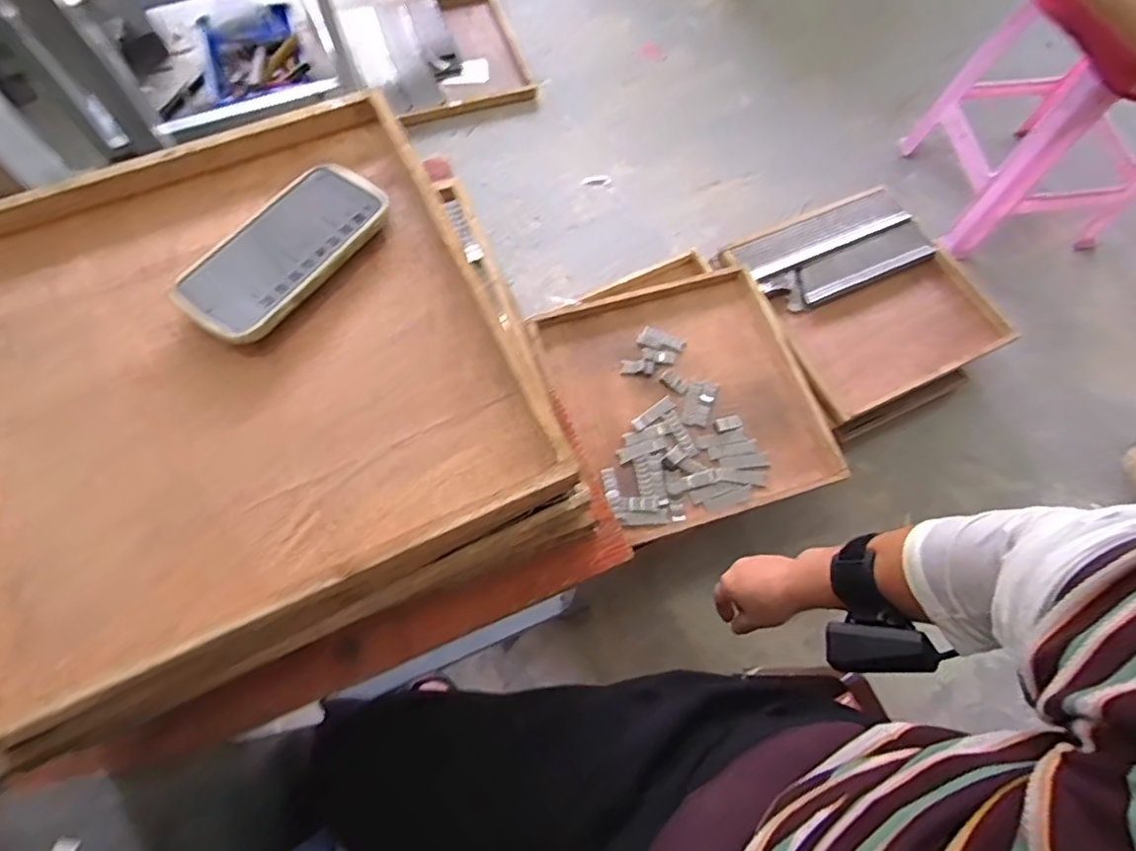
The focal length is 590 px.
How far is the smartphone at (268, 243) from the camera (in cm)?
46.1
